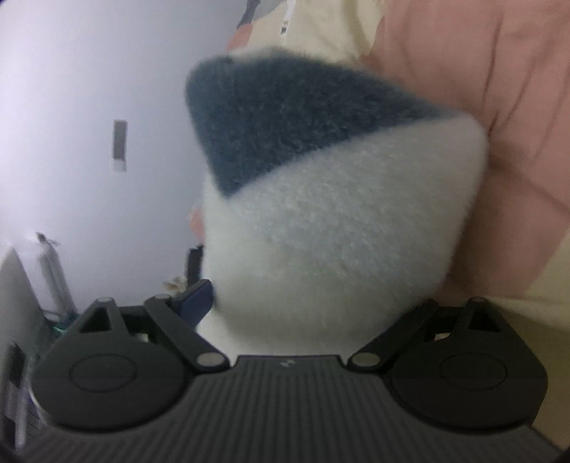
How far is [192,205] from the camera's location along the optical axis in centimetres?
184.8

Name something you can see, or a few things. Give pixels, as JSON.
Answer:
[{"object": "broad blue band", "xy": [285, 124]}]

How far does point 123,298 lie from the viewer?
1992 millimetres

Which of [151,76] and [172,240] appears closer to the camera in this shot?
[151,76]

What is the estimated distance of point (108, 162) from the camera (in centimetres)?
145.8

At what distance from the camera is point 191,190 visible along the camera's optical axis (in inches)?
70.38

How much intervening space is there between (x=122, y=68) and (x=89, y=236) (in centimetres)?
126.6

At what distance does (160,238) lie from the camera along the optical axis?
1.864 meters

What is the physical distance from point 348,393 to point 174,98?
69.53 inches

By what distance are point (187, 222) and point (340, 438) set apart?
2010 millimetres

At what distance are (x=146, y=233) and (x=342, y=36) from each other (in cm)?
201.2

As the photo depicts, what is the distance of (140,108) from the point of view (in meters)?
1.381

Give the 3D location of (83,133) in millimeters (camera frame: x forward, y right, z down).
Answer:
(1290, -1366, -574)

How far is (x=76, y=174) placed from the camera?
138.8cm

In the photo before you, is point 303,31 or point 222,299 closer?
point 222,299

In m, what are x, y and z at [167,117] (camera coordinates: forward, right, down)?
(1.483, -0.779, -0.656)

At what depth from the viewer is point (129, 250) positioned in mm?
1813

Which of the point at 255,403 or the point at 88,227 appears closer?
the point at 255,403
